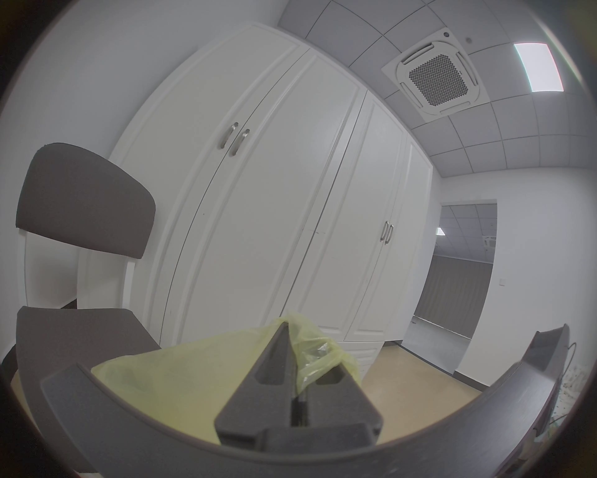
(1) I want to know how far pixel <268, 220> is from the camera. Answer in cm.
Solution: Approx. 53.3 cm
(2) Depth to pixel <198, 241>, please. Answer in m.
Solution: Approx. 0.451 m
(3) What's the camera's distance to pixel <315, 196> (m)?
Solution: Approx. 0.593 m
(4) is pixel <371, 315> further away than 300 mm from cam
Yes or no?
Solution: Yes
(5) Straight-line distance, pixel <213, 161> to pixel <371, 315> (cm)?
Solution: Approx. 100.3 cm
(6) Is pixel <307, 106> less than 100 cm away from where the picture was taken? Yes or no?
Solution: Yes
